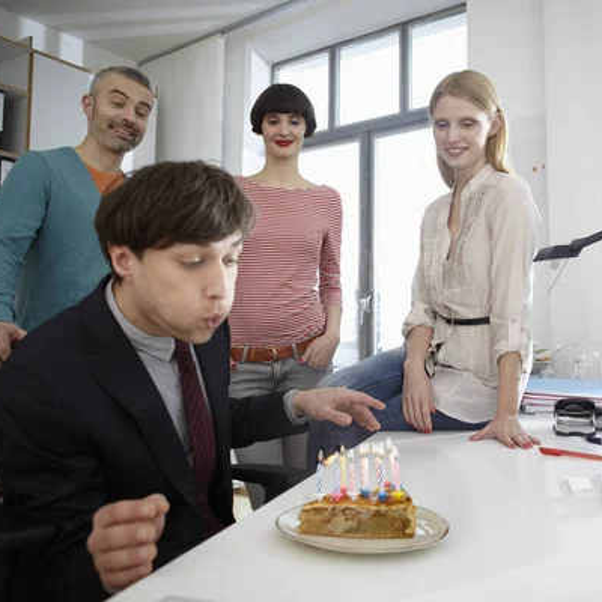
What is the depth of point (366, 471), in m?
0.76
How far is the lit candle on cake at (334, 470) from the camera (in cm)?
81.8
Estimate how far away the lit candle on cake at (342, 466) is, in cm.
74.4
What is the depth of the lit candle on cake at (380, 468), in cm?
77.0
